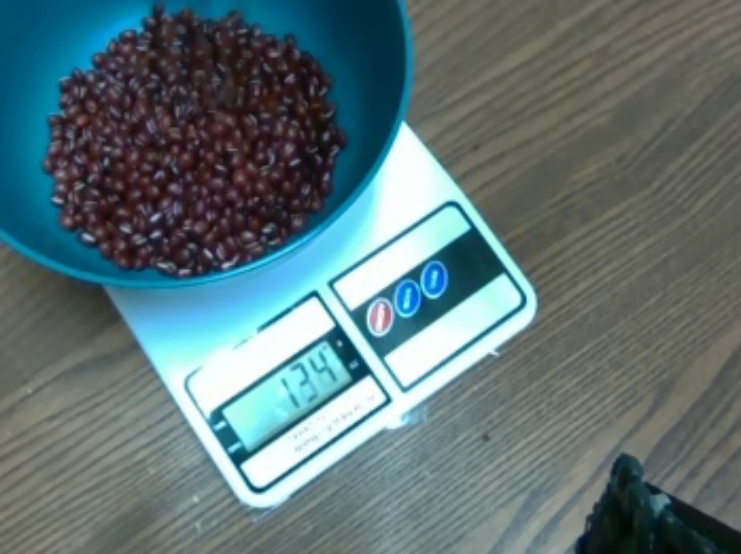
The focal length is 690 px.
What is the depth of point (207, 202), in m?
0.268
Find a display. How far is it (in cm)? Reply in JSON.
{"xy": [311, 378], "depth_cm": 29.0}
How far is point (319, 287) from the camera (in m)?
0.296
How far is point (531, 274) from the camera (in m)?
0.316
